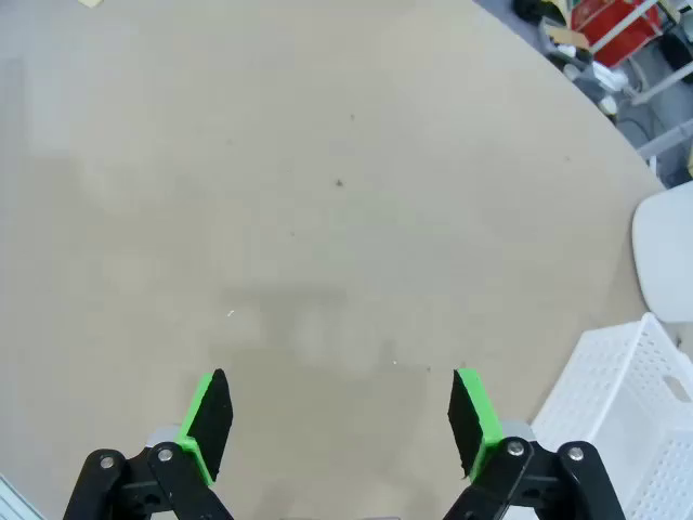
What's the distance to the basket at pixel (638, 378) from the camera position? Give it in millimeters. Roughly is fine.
It's 270 millimeters away.
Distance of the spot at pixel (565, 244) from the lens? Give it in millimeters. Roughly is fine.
Somewhere near 292 millimeters.
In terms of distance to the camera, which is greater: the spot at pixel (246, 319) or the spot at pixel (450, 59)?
The spot at pixel (450, 59) is more distant.
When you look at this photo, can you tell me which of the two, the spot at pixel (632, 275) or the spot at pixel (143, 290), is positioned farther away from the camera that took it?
Looks like the spot at pixel (632, 275).
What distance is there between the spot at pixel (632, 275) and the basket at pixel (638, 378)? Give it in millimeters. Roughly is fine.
Around 98 millimeters, point to point.
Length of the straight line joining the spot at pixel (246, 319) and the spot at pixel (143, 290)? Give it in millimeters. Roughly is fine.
Roughly 71 millimeters.
